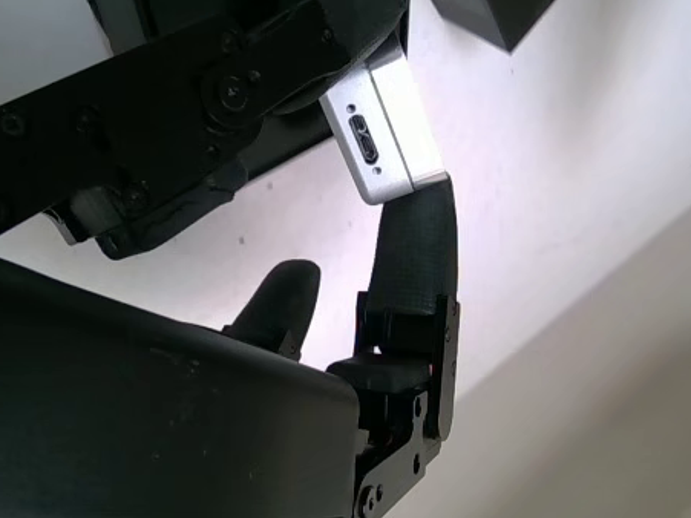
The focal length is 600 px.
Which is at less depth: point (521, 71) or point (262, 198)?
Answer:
point (262, 198)
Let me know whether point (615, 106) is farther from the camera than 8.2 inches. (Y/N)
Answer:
Y
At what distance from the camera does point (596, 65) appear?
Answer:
16.1 inches
